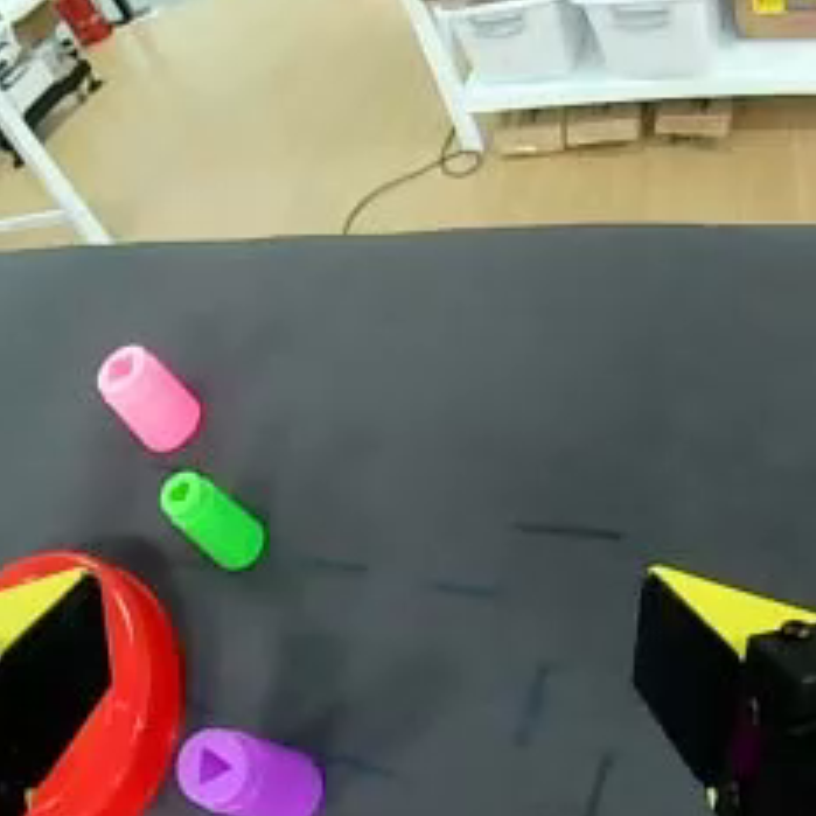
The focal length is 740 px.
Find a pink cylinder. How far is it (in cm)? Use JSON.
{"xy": [138, 383], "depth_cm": 38.3}
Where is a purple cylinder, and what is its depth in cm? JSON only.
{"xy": [239, 775], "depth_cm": 21.3}
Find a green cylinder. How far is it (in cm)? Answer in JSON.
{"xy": [222, 530], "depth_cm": 31.8}
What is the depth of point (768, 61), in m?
1.32
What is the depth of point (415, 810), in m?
0.23
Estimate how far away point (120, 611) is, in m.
0.32
